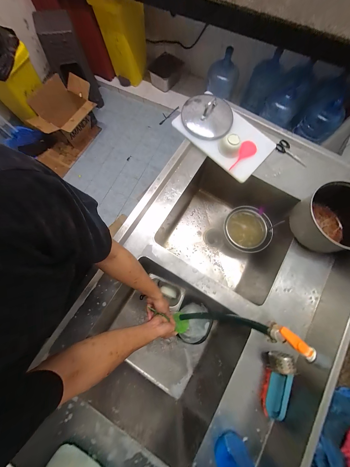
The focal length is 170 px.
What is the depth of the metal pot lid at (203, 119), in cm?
71.6
